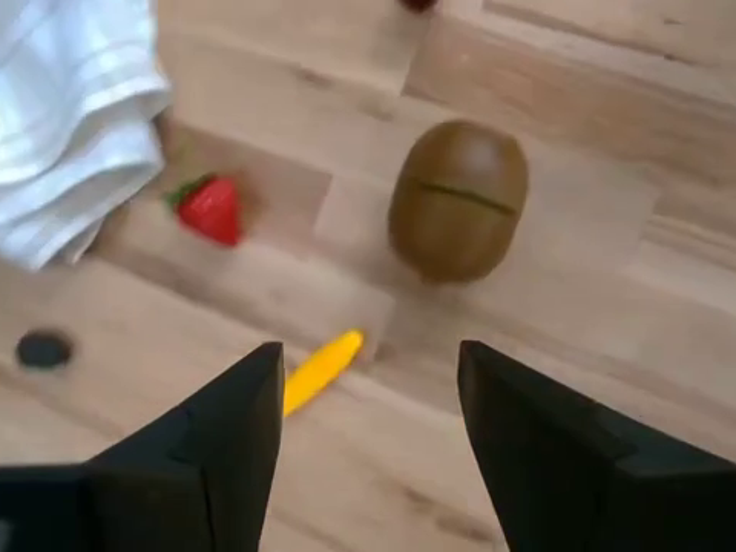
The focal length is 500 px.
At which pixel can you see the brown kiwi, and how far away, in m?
(457,200), 0.188 m

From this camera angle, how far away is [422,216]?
0.194 m

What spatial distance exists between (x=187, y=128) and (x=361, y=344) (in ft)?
0.469

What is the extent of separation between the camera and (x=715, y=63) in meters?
0.208

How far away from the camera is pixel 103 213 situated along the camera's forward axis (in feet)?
0.826

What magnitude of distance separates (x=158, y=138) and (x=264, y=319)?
0.111 meters

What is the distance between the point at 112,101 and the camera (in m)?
0.219

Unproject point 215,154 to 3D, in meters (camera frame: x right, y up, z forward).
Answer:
(-0.079, 0.063, 0.250)

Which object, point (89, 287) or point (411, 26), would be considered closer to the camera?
point (411, 26)

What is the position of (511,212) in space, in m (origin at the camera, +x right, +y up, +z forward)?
(0.053, 0.024, 0.191)

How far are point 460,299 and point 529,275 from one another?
32 mm

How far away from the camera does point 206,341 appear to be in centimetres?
26.2

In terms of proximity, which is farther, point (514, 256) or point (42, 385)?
point (42, 385)

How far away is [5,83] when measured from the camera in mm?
245

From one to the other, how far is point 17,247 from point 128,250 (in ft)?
0.185

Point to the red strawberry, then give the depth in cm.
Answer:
[210,209], 22.5 cm

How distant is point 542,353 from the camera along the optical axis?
232mm

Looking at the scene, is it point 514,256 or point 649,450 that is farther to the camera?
point 514,256

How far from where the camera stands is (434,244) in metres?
0.194
